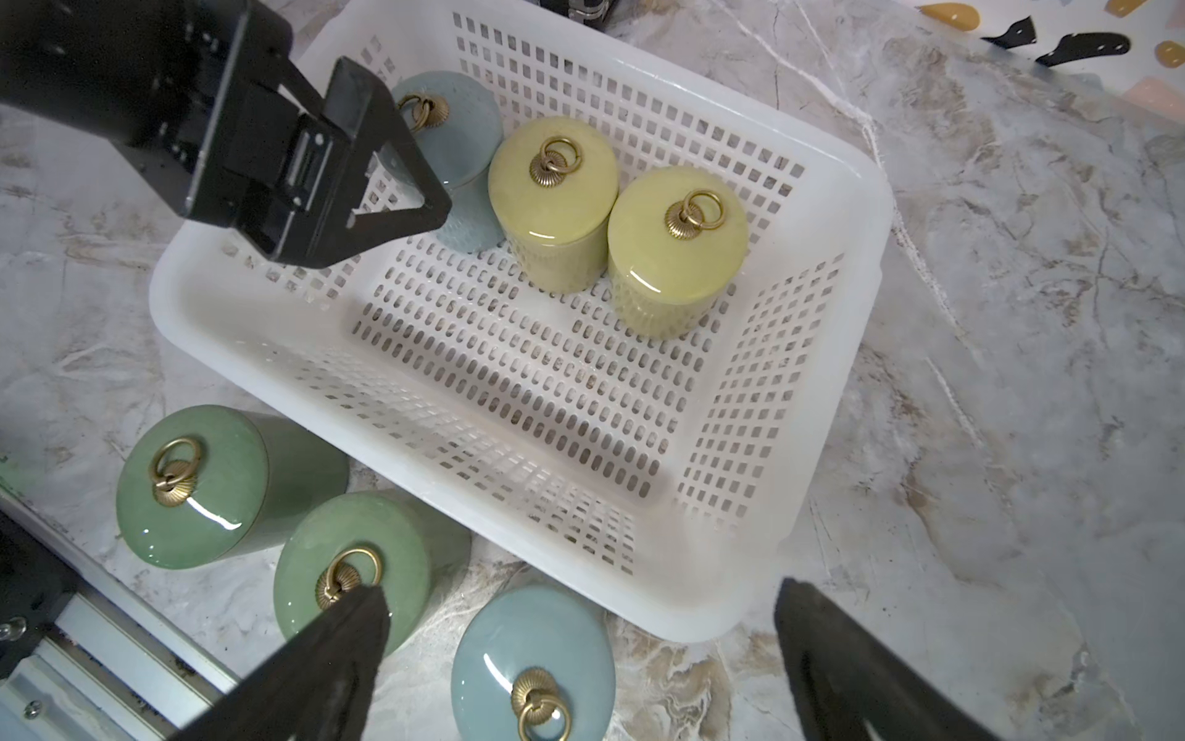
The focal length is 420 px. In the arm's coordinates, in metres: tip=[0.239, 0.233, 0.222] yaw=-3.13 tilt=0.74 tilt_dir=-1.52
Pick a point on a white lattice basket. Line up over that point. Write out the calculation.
White lattice basket: pixel (627, 456)
Where the gripper would land: (594, 546)
Offset right in the picture: about 0.023 m
Offset up in the picture: about 0.049 m
Picture right, in the arm's axes = (cos(yaw), sin(yaw)) = (cos(-3.13), sin(-3.13)) = (-1.000, -0.012)
Picture up, in the arm's axes = (-sin(yaw), cos(yaw)) = (0.012, -1.000)
Move = offset right * picture right + offset up * picture up = 0.023 * (-1.000, -0.012) + 0.049 * (0.012, -1.000) = (-0.022, -0.049) m
Goal = tip + move = (0.239, 0.233) + (-0.022, -0.049) = (0.217, 0.184) m
Length of the move = sqrt((-0.022)^2 + (-0.049)^2) = 0.054 m
Lined up to begin with (within 0.02 m)? 0.054 >= 0.02, so no
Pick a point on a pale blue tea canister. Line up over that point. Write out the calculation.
Pale blue tea canister: pixel (446, 104)
Where the gripper would land: (594, 546)
Offset right in the picture: about -0.088 m
Offset up in the picture: about 0.231 m
Picture right, in the arm's axes = (cos(yaw), sin(yaw)) = (cos(-3.13), sin(-3.13)) = (-1.000, -0.012)
Picture up, in the arm's axes = (-sin(yaw), cos(yaw)) = (0.012, -1.000)
Move = offset right * picture right + offset up * picture up = -0.088 * (-1.000, -0.012) + 0.231 * (0.012, -1.000) = (0.091, -0.230) m
Goal = tip + move = (0.239, 0.233) + (0.091, -0.230) = (0.330, 0.003) m
Length of the move = sqrt(0.091^2 + (-0.230)^2) = 0.247 m
Lined up to begin with (within 0.02 m)? 0.247 >= 0.02, so no
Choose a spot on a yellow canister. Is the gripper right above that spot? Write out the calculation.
Yellow canister: pixel (676, 222)
Where the gripper would land: (594, 546)
Offset right in the picture: about 0.046 m
Offset up in the picture: about 0.159 m
Picture right, in the arm's axes = (cos(yaw), sin(yaw)) = (cos(-3.13), sin(-3.13)) = (-1.000, -0.012)
Picture up, in the arm's axes = (-sin(yaw), cos(yaw)) = (0.012, -1.000)
Move = offset right * picture right + offset up * picture up = 0.046 * (-1.000, -0.012) + 0.159 * (0.012, -1.000) = (-0.044, -0.160) m
Goal = tip + move = (0.239, 0.233) + (-0.044, -0.160) = (0.195, 0.073) m
Length of the move = sqrt((-0.044)^2 + (-0.160)^2) = 0.166 m
Lined up (within 0.02 m)? 0.166 >= 0.02, so no
